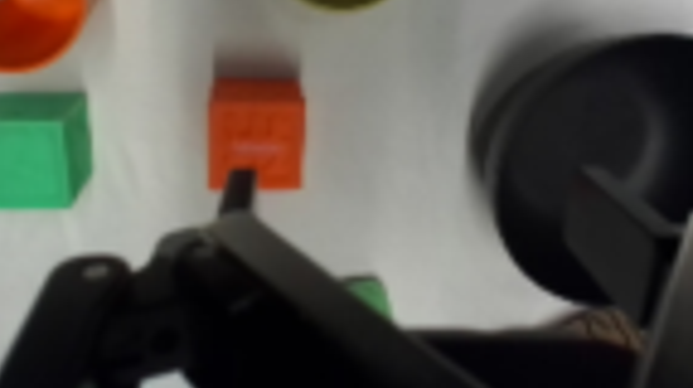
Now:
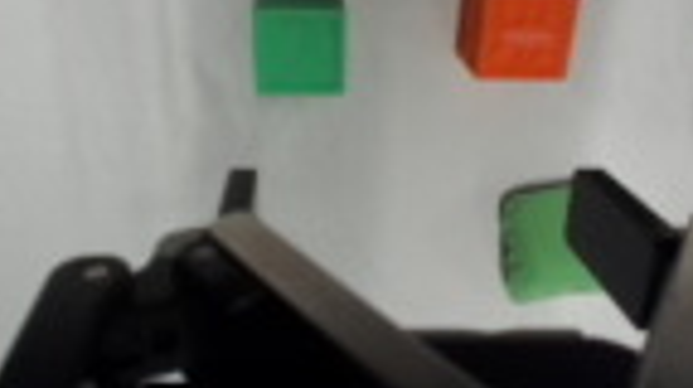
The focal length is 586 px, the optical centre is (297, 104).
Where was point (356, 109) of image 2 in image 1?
[115, 213]
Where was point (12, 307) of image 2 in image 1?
out of view
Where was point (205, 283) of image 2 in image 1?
on the gripper
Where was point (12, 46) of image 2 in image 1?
out of view
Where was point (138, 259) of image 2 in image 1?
out of view
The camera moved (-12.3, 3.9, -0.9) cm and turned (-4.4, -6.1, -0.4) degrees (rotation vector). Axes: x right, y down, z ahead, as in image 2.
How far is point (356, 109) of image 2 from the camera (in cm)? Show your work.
Match in image 1: (115, 213)
Lens distortion: small
With the camera's turn undone = (115, 213) rotated by (4.4, 6.1, 0.4) degrees = (183, 164)
Shift in x = 183 − 356 = -173 px
Pixels from centre = 183 − 297 = -114 px
Depth = (focal length × move right − pixels from centre × move ahead) ÷ shift = (586 × (-12.3) − (-114) × (-0.9)) ÷ (-173) = (-7207.8 − 102.6) ÷ (-173) = -7310.4 ÷ (-173) = 42.3 cm
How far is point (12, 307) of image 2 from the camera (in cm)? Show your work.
Match in image 1: out of view, so can't triangulate
Depth ≈ 49.3 cm
